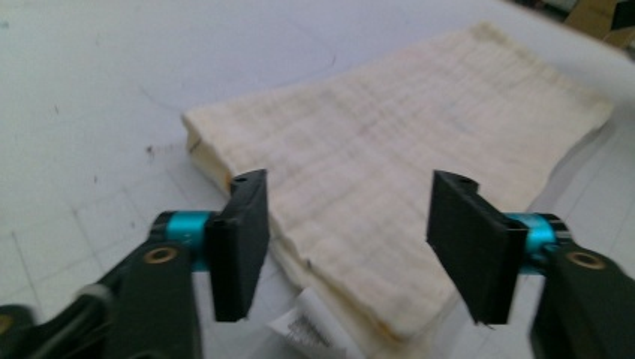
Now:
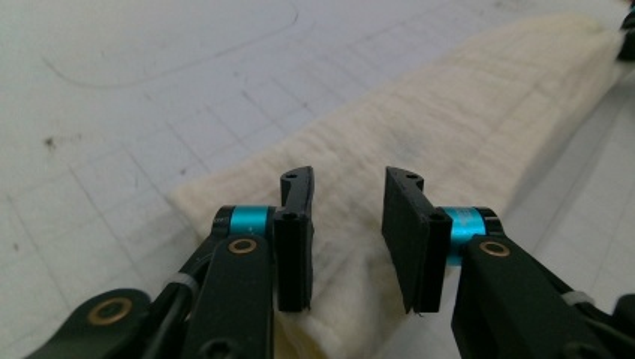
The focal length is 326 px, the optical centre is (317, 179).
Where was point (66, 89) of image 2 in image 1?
[158, 110]
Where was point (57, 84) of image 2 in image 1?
[151, 106]
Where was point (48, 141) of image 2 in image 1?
[149, 149]
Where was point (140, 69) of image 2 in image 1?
[212, 97]
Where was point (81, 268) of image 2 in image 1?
hidden
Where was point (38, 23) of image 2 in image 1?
[133, 60]
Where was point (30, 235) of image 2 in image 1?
[141, 217]
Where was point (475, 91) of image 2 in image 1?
[488, 123]
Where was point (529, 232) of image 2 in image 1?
hidden
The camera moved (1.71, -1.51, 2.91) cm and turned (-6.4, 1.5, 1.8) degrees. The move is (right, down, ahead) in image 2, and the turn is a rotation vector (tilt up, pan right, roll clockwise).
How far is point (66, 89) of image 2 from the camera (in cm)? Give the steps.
Same point in image 1: (158, 110)
Lens distortion: small
Without the rotation = (158, 110) rotated by (6.4, -1.5, -1.8) degrees = (140, 75)
Parallax in x = 140 - 66 = 74 px
Pixels from centre = 140 - 317 = -177 px
Depth = (focal length * move right - pixels from centre * move ahead) / parallax = (326 * 1.71 - (-177) * 2.91) / 74 = (557.46 - (-515.07)) / 74 = 1072.53 / 74 = 14.5 cm
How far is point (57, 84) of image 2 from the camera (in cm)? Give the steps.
Same point in image 1: (151, 106)
Lens distortion: small
Without the rotation = (151, 106) rotated by (6.4, -1.5, -1.8) degrees = (132, 71)
Parallax in x = 132 - 57 = 75 px
Pixels from centre = 132 - 317 = -185 px
Depth = (focal length * move right - pixels from centre * move ahead) / parallax = (326 * 1.71 - (-185) * 2.91) / 75 = (557.46 - (-538.35)) / 75 = 1095.81 / 75 = 14.6 cm
